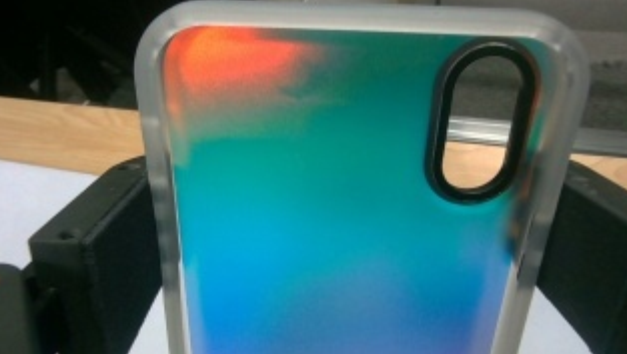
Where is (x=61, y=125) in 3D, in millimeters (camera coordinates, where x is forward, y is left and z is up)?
(482, 281, 58)

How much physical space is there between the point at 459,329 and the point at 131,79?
66.19 inches

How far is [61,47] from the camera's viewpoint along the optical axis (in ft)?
4.53

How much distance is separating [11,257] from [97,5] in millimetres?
1148

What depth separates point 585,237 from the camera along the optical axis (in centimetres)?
7.5

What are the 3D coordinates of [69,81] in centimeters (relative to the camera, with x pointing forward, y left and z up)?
(157.5, 88.8, 34.9)

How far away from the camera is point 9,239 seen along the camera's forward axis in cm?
36.3

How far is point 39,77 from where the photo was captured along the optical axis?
140.3 cm

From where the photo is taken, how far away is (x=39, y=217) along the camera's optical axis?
0.37 m

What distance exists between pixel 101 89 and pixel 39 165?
1.20m

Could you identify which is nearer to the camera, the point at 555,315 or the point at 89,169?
the point at 555,315

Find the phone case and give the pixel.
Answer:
[337,269]

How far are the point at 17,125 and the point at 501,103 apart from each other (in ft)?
4.03

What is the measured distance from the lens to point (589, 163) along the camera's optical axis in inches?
13.74

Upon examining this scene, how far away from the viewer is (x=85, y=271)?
0.06 m

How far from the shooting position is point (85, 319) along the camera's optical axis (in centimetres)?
6.6
